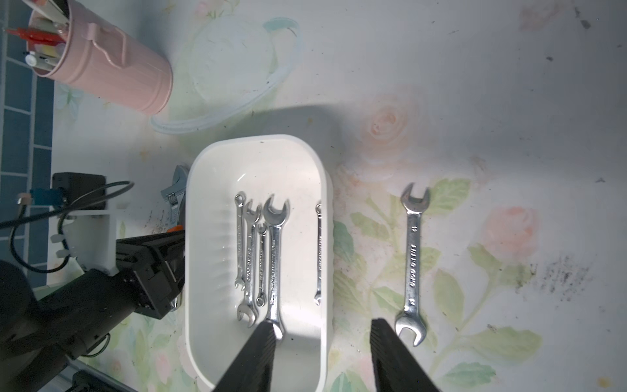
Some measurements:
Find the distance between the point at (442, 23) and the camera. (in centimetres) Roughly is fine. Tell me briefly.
The range from the camera to the point at (442, 23) is 23 centimetres.
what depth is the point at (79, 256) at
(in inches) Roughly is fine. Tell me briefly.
From the viewpoint of this photo, the point at (79, 256) is 8 inches away.
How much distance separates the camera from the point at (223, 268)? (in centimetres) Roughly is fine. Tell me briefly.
The point at (223, 268) sits 29 centimetres from the camera.
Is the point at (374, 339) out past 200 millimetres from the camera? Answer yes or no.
no
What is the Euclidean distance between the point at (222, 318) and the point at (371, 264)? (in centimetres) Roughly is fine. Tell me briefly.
The 3D distance between the point at (222, 318) and the point at (371, 264) comes to 20 centimetres.
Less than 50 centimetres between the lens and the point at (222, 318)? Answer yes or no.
yes
